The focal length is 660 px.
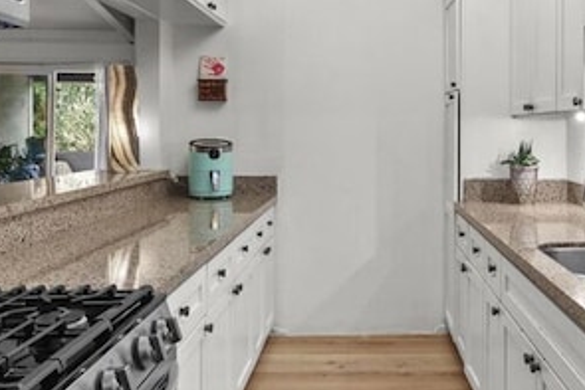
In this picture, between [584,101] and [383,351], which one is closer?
[584,101]

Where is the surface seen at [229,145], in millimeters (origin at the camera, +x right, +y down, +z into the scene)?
(-361, -300, 3971)

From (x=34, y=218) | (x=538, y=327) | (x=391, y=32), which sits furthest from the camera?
(x=391, y=32)

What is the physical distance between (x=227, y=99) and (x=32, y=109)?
1326 millimetres

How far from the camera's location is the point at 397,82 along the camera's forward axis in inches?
160

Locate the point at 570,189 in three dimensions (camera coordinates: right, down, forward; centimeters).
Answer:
(154, -3, 355)

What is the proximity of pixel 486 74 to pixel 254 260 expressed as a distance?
160 centimetres

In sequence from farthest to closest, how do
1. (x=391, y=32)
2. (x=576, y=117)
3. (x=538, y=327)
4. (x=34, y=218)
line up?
1. (x=391, y=32)
2. (x=576, y=117)
3. (x=34, y=218)
4. (x=538, y=327)

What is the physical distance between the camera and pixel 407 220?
163 inches

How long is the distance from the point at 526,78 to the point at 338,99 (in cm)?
126

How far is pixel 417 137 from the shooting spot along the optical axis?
13.4 feet

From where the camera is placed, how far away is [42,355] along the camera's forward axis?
1.25 meters

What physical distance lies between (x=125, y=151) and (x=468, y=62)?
2.04m

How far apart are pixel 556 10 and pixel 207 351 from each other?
1.98m

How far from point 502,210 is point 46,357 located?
8.23 feet

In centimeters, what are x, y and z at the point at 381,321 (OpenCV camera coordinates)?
(57, 78, 419)

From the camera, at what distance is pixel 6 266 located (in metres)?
2.17

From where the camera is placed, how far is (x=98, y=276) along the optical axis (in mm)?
2011

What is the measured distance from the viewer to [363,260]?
4.19m

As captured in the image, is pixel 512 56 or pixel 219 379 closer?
pixel 219 379

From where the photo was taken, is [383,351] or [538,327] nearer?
[538,327]

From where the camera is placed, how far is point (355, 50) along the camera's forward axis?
407 centimetres

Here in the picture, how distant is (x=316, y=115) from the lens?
13.6ft
